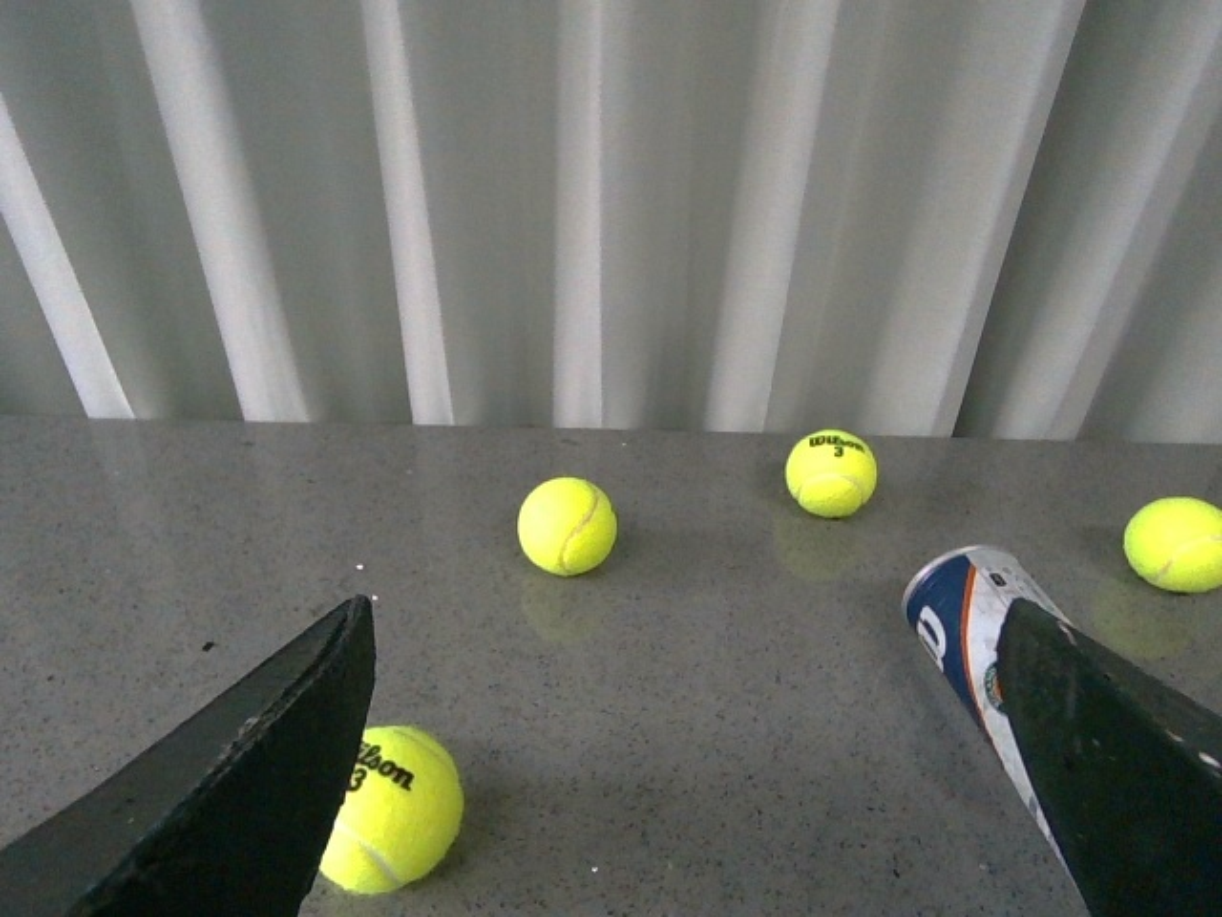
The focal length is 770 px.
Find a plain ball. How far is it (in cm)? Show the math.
Pixel: (566, 526)
Edges: (518, 527), (617, 527)
Size in the image = 617 - 518 = 99 px
True size ≈ 6.6 cm
Distance = focal length × true size / size in the image = 770 × 6.6 / 99 = 51.3 cm
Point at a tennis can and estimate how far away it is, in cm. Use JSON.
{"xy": [961, 616], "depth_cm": 38.2}
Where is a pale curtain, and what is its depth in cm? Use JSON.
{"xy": [573, 193], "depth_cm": 60.5}
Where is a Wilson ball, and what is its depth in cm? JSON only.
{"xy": [392, 809], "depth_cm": 30.9}
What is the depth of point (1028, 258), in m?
0.655
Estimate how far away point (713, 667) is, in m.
0.463
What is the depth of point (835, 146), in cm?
59.0
